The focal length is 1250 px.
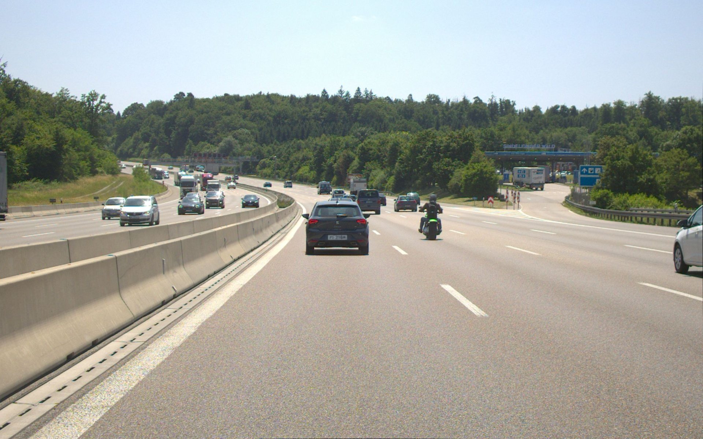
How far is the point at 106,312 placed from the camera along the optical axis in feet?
44.5

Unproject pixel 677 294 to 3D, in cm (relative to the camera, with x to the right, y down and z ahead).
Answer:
(539, 130, 2062)

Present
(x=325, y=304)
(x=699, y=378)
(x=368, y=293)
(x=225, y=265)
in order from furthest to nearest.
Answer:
1. (x=225, y=265)
2. (x=368, y=293)
3. (x=325, y=304)
4. (x=699, y=378)

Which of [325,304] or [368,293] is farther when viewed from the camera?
[368,293]

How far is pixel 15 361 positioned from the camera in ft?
32.2

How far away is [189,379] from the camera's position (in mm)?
11006

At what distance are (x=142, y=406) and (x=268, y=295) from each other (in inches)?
438

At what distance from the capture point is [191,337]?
1429 cm

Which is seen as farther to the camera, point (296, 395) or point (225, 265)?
point (225, 265)

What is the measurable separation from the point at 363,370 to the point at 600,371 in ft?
7.15

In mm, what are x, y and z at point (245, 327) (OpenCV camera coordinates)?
(-1271, 1380, 15463)

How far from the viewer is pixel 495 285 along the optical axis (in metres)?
23.4

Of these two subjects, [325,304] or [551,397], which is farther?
[325,304]

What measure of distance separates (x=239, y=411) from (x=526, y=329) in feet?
22.3

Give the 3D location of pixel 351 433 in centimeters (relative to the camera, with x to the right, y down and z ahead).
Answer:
(2, 145, 840)

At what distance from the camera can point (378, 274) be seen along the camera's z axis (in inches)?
1054

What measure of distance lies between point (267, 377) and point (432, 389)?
1572 mm

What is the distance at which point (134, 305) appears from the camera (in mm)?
15161

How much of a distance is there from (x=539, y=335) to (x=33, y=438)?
304 inches

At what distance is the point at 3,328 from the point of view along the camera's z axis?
972 cm

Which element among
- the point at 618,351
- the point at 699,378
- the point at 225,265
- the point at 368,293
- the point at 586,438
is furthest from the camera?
the point at 225,265

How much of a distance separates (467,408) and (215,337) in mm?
5439

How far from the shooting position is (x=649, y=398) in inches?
392
